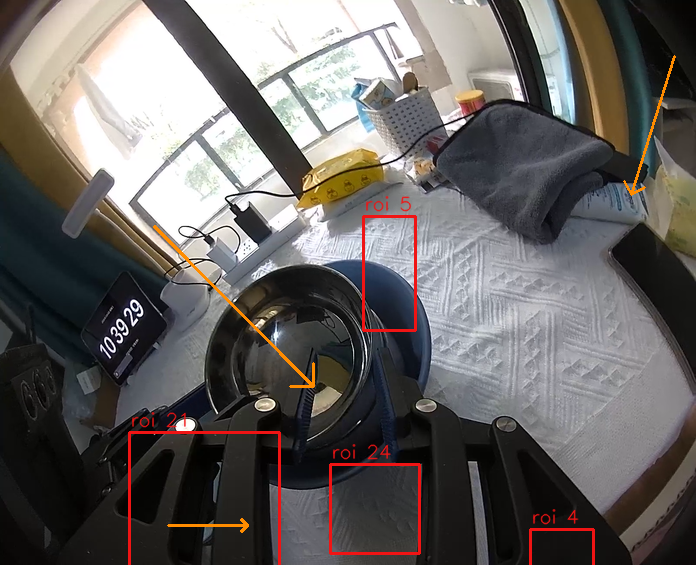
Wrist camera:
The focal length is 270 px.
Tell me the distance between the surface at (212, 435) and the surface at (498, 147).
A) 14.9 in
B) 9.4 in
A
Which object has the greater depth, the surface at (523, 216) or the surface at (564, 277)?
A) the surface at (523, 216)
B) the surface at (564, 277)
A
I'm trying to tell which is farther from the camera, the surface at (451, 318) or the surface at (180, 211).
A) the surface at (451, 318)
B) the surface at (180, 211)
B
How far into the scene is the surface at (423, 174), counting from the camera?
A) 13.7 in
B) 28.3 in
A
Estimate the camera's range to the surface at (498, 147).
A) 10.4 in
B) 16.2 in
A
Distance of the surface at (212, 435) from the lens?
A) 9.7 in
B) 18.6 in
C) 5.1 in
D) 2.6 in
D
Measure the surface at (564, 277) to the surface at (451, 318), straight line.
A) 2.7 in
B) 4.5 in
B
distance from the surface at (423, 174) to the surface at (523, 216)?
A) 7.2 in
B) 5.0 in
A
